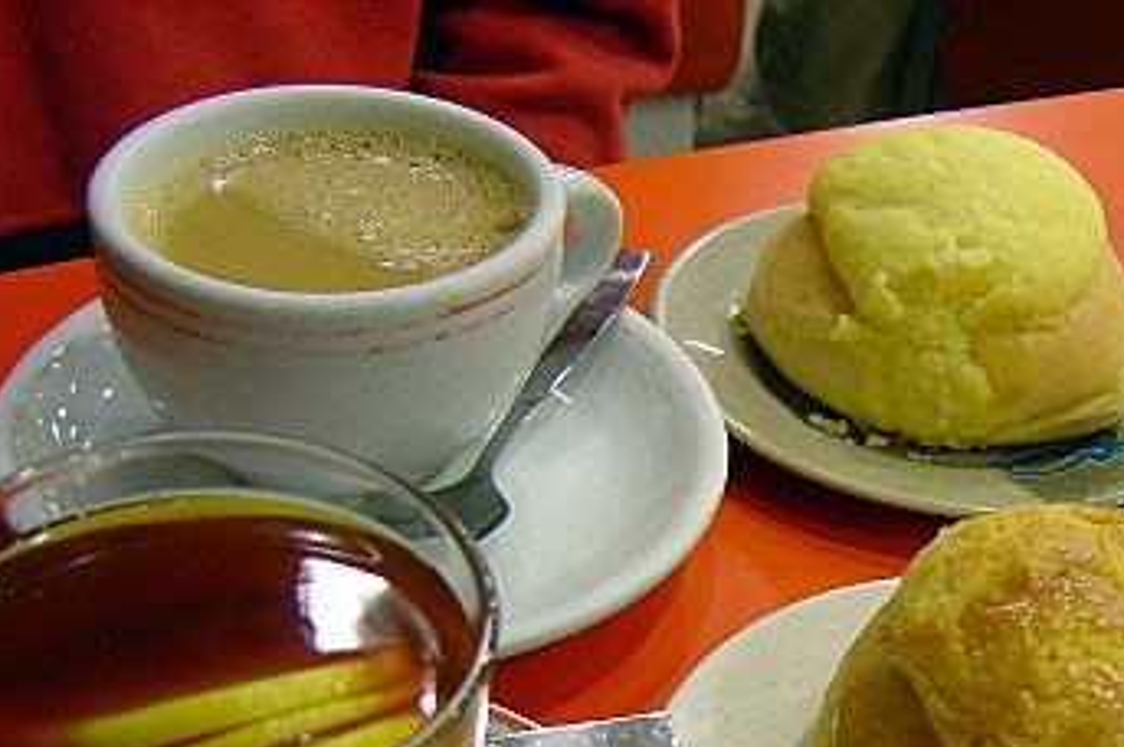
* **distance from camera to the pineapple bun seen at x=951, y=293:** 56.7 centimetres.
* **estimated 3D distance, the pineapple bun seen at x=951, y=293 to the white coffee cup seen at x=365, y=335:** 17.2 centimetres.
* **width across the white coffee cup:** 10.2 centimetres.
